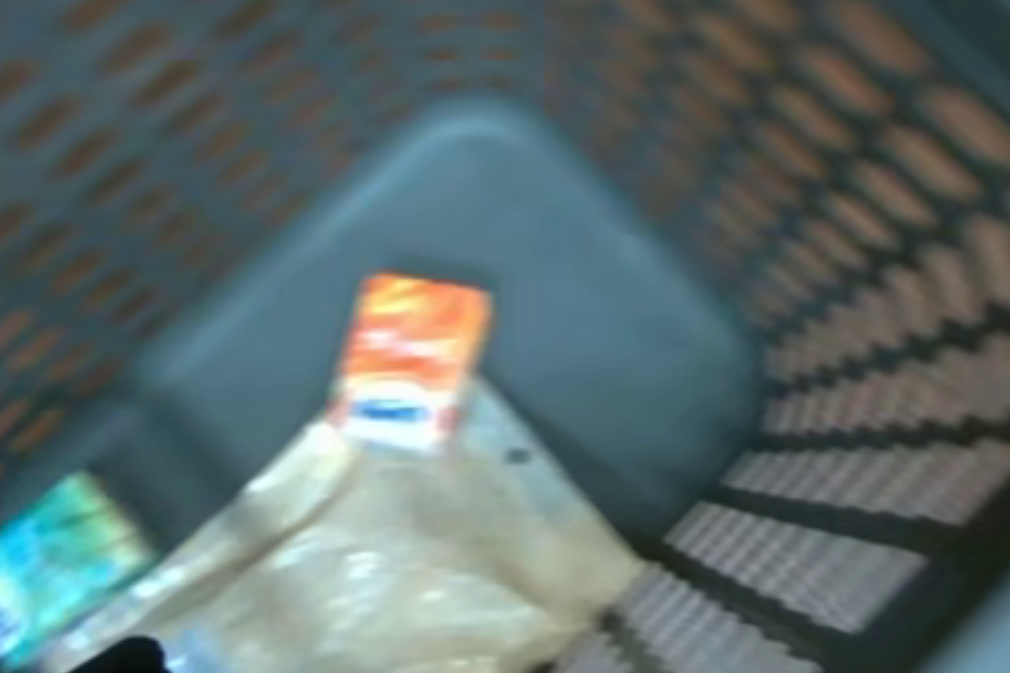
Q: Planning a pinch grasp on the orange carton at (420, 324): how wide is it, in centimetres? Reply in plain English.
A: Edge to edge, the orange carton at (420, 324) spans 5.6 centimetres.
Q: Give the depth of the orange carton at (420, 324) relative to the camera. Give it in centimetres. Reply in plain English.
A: Along the camera's viewing axis, the orange carton at (420, 324) is 39.6 centimetres out.
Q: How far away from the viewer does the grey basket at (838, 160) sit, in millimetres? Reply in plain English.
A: The grey basket at (838, 160) appears at a camera distance of 280 millimetres.
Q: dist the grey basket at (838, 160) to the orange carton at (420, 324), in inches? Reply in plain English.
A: The direct distance between the grey basket at (838, 160) and the orange carton at (420, 324) works out to 7.6 inches.
